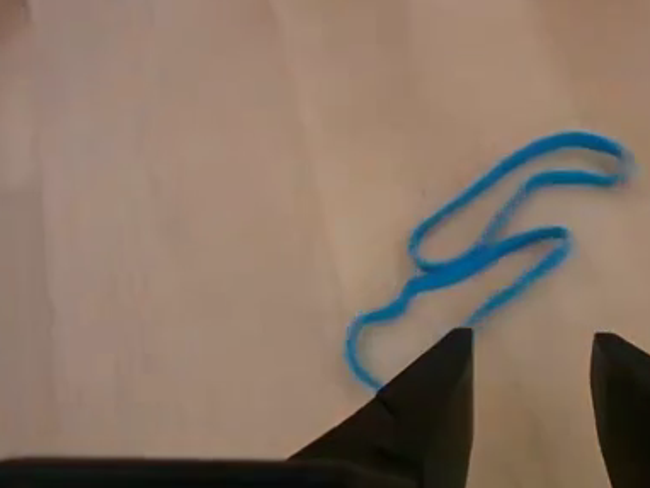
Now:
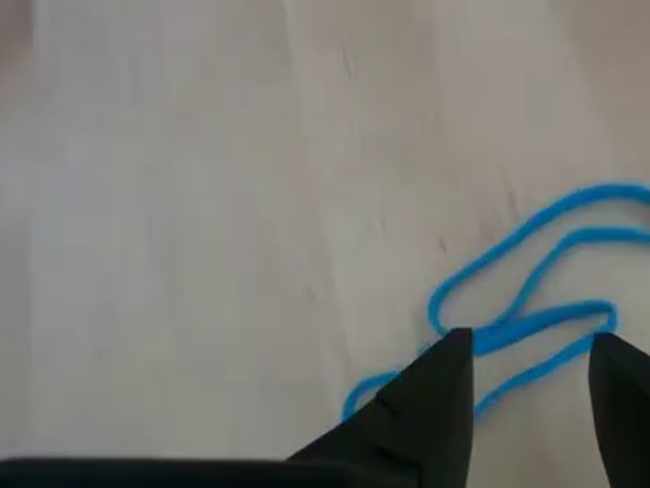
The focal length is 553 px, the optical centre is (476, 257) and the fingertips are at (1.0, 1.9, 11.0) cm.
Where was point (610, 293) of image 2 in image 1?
[567, 223]
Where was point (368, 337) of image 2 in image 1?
[356, 270]
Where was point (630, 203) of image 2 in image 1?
[586, 150]
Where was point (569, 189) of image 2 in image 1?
[531, 138]
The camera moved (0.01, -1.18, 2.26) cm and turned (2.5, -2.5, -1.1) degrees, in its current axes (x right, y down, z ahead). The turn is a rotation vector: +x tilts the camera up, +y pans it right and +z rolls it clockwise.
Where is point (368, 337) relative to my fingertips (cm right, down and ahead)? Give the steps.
In image 1: (356, 270)
Lens distortion: small
With the camera's turn undone = (356, 270) rotated by (-2.5, 2.5, 1.1) degrees = (380, 292)
Parallax in y = 292 − 337 = -45 px
Pixels from centre = 292 − 257 = 35 px
Depth = (focal length × move down − pixels from centre × move ahead) ÷ parallax = (553 × (-1.18) − 35 × 2.26) ÷ (-45) = (-652.54 − 79.1) ÷ (-45) = -731.64 ÷ (-45) = 16.3 cm
Right of the camera = (x − centre x) × depth ÷ focal length = (368 − 476) × 16.3 ÷ 553 = -3.2 cm
Down from the camera = (y − centre y) × depth ÷ focal length = (337 − 257) × 16.3 ÷ 553 = 2.4 cm
From the fingertips = (right, down, depth) − fingertips = (-3.2, 2.4, 16.3) − (1.0, 1.9, 11.0) = (-4.2, 0.5, 5.3) cm
Between the fingers? no
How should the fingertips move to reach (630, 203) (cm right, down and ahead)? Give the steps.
In image 1: (586, 150)
Lens distortion: small
With the camera's turn undone = (586, 150) rotated by (-2.5, 2.5, 1.1) degrees = (612, 176)
Parallax in y = 176 − 203 = -27 px
Pixels from centre = 176 − 257 = -81 px
Depth = (focal length × move down − pixels from centre × move ahead) ÷ parallax = (553 × (-1.18) − (-81) × 2.26) ÷ (-27) = (-652.54 − (-183.06)) ÷ (-27) = -469.48 ÷ (-27) = 17.4 cm
Right of the camera = (x − centre x) × depth ÷ focal length = (630 − 476) × 17.4 ÷ 553 = 4.8 cm
Down from the camera = (y − centre y) × depth ÷ focal length = (203 − 257) × 17.4 ÷ 553 = -1.7 cm
From the fingertips = (right, down, depth) − fingertips = (4.8, -1.7, 17.4) − (1.0, 1.9, 11.0) = (3.8, -3.6, 6.4) cm
Between the fingers? no
